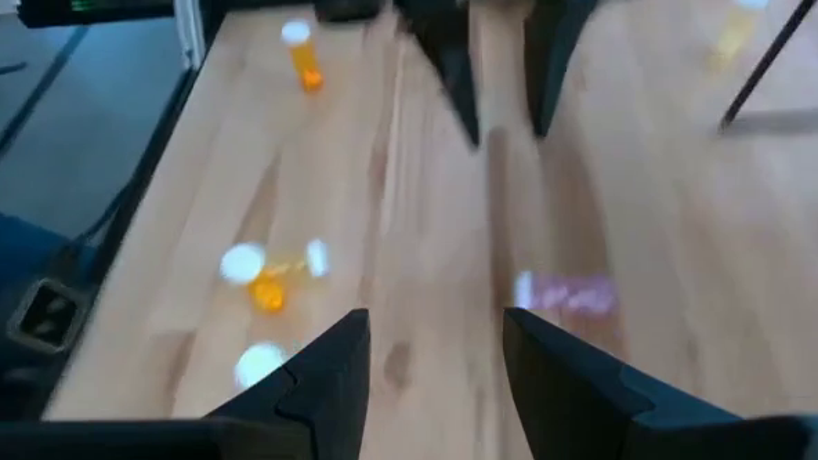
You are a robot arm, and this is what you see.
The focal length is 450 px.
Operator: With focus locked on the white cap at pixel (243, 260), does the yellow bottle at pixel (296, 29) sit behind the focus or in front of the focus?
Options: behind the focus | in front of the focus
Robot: behind the focus
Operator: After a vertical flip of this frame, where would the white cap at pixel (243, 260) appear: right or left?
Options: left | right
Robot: left
